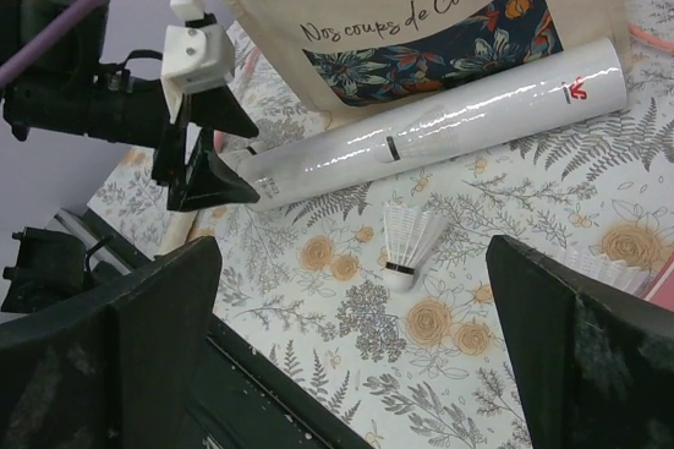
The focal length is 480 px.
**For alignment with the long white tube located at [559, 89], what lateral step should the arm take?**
Right by 17.8 centimetres.

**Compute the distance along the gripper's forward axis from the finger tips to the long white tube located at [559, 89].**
24.5 centimetres.

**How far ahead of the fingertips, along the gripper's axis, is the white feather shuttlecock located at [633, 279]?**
7.8 centimetres.

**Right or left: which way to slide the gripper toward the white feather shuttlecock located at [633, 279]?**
Right.

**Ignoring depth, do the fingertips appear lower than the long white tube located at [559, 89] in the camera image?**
Yes.

